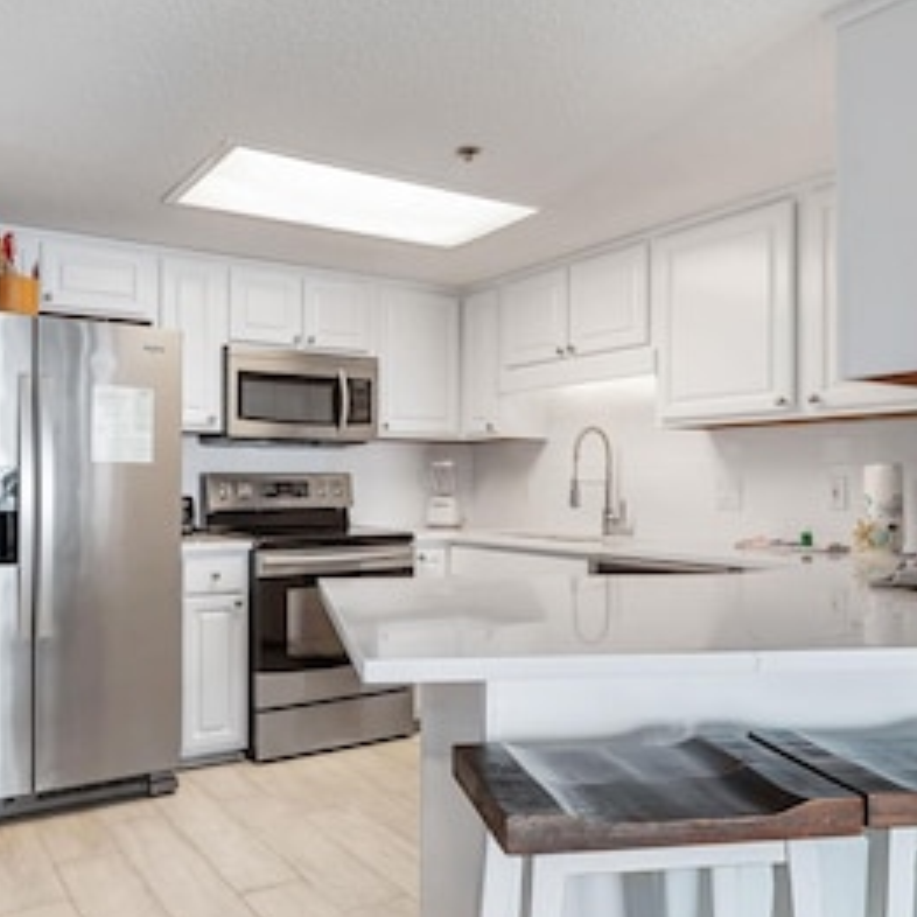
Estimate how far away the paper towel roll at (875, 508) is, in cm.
277.1
